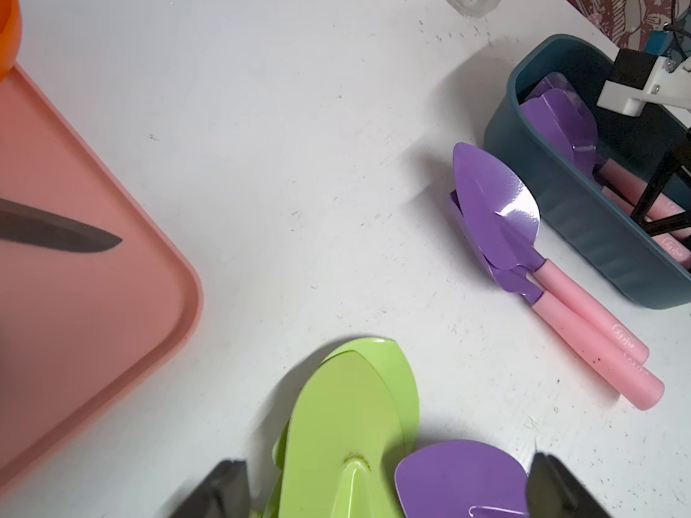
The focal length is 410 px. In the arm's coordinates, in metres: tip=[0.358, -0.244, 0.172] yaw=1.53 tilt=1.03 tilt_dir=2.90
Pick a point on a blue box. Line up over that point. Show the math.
Blue box: pixel (574, 217)
Where the gripper would land: (305, 485)
Error right in the picture ≈ 0.201 m
Error up in the picture ≈ 0.180 m
Picture right, in the arm's axes = (cos(yaw), sin(yaw)) = (cos(1.53), sin(1.53)) = (0.041, 0.999)
Picture up, in the arm's axes = (-sin(yaw), cos(yaw)) = (-0.999, 0.041)
Move = error right × picture right + error up × picture up = 0.201 × (0.041, 0.999) + 0.180 × (-0.999, 0.041) = (-0.172, 0.208) m
Goal = tip + move = (0.358, -0.244) + (-0.172, 0.208) = (0.186, -0.036) m
Length of the move = √((-0.172)² + 0.208²) = 0.270 m
Lined up already (within 0.02 m)? 0.270 ≥ 0.02, so no
